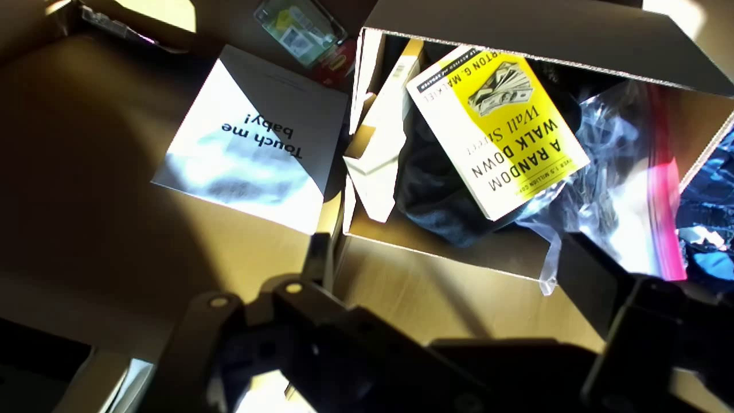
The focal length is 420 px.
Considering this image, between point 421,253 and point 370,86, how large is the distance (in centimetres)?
27.5

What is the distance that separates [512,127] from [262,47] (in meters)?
0.452

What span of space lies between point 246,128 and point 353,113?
0.225 meters

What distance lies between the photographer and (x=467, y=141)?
21.36 inches

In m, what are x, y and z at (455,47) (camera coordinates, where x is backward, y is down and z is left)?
(-0.546, -0.208, -0.111)

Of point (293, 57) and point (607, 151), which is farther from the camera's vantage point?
point (293, 57)

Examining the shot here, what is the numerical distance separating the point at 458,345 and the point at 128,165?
25.45 inches

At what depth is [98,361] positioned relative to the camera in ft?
2.312

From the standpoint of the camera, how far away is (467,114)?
539mm

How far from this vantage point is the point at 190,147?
611 millimetres

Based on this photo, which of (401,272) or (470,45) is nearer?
(470,45)

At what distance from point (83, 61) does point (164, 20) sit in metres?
0.148

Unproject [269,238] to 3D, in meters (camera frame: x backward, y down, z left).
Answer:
(-0.611, 0.044, 0.144)

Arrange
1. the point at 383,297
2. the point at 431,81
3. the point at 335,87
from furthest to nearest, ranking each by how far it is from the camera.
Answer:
the point at 335,87, the point at 383,297, the point at 431,81

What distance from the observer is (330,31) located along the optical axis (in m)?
0.694

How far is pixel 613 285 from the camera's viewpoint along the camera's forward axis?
0.126 meters

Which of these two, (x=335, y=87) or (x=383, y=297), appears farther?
(x=335, y=87)

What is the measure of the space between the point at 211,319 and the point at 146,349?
58.7 cm

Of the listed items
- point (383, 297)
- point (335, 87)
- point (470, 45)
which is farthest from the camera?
point (335, 87)

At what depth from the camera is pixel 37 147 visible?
60.2cm

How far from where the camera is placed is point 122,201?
0.592 metres

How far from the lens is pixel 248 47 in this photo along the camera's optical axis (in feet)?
2.413

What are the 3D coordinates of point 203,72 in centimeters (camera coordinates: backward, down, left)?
(-74.2, -23.9, 29.2)
